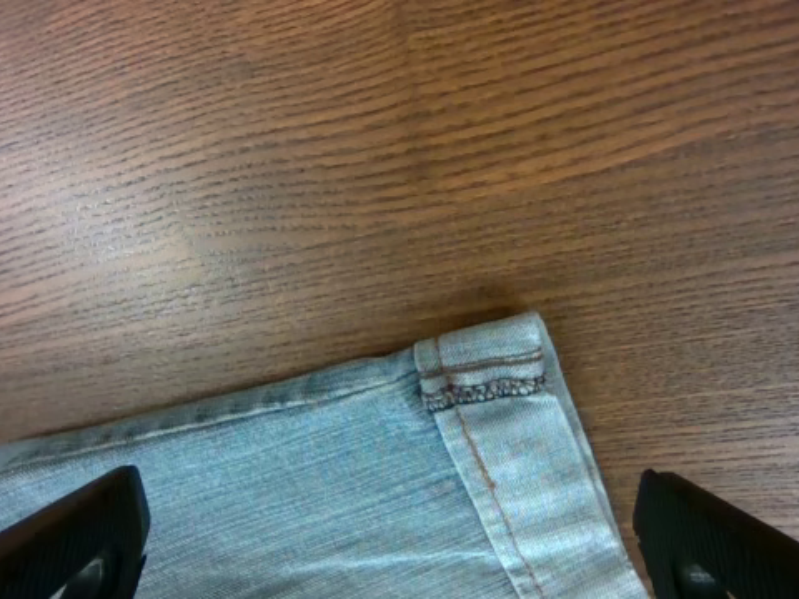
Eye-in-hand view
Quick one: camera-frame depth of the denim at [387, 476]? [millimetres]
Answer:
~166 millimetres.
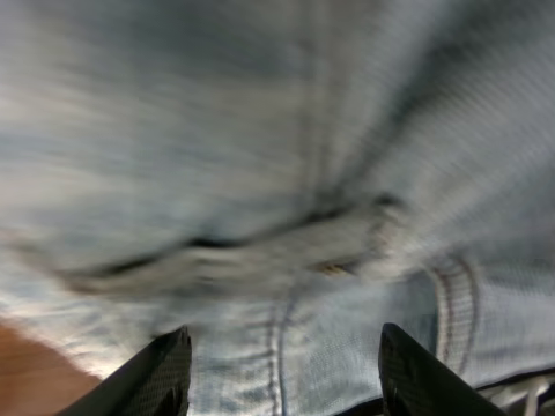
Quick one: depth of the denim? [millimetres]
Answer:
~60 millimetres.
